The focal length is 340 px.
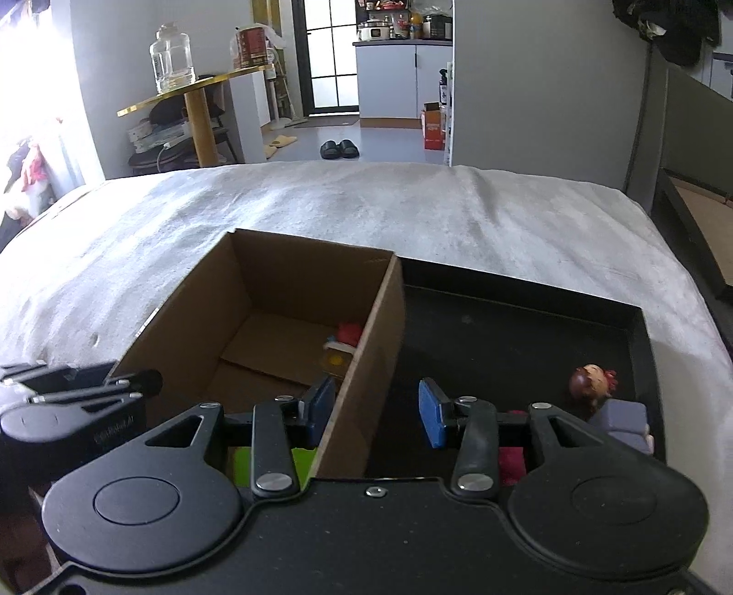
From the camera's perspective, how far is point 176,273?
0.402 meters

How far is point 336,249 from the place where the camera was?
0.249m

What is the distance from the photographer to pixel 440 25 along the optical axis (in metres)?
2.009

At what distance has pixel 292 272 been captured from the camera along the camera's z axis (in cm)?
27.4

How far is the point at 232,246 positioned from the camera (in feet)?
0.887

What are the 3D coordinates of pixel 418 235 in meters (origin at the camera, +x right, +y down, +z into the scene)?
(0.058, -0.086, 0.453)

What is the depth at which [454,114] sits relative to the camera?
1.319 metres

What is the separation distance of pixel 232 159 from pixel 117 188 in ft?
3.052

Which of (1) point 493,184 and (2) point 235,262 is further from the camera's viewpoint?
(1) point 493,184

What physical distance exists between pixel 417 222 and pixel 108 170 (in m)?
1.598

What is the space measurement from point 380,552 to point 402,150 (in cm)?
224.8

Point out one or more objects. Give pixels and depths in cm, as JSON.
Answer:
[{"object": "black tray", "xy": [642, 348], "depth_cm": 24.8}, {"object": "cardboard box", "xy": [374, 320], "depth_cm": 19.3}]

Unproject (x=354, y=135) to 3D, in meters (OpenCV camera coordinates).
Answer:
(-0.159, -1.244, 2.377)

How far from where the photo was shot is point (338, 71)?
8.731 ft

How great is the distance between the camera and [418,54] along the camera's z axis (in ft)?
6.706

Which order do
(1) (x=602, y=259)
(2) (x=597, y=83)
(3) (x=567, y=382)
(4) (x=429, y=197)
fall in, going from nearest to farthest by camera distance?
1. (3) (x=567, y=382)
2. (1) (x=602, y=259)
3. (4) (x=429, y=197)
4. (2) (x=597, y=83)

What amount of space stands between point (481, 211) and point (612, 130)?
1.285 metres

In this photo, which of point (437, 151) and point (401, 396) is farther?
point (437, 151)
